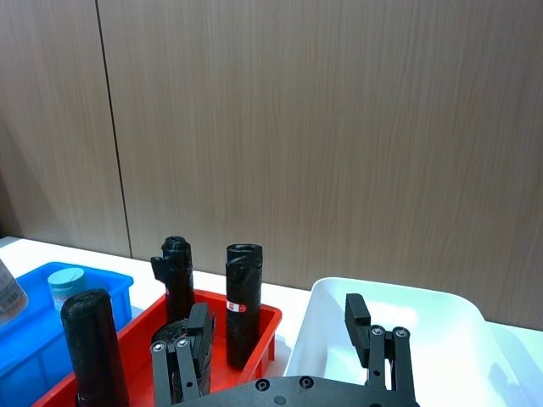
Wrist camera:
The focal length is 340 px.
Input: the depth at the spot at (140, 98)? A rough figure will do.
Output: roughly 25 in
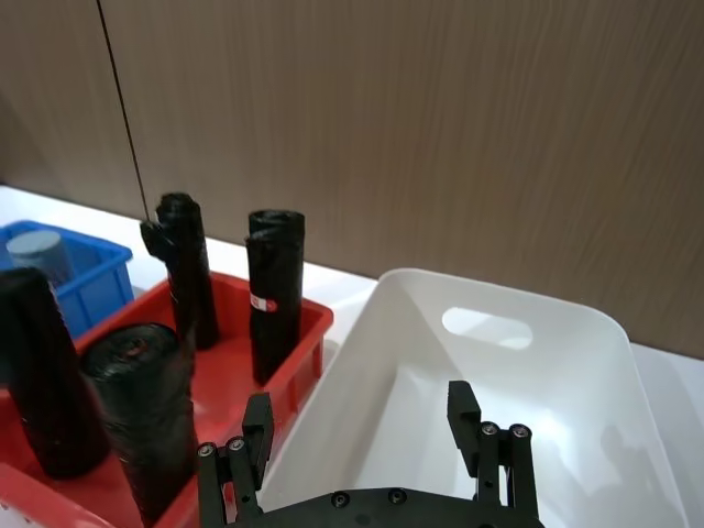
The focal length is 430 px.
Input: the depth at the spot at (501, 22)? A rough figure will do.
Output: roughly 16 in
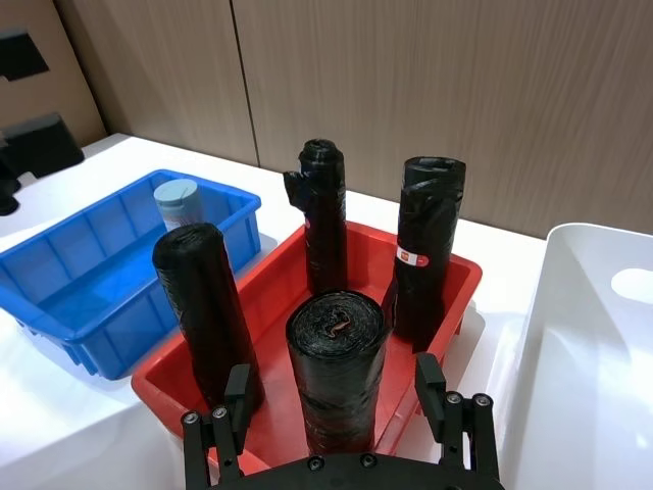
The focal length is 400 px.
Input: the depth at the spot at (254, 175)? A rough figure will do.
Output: roughly 26 in
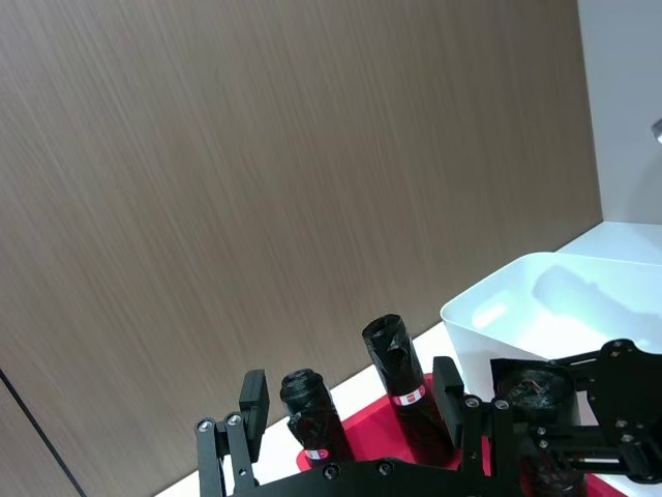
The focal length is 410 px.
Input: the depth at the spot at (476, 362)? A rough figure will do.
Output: roughly 18 in
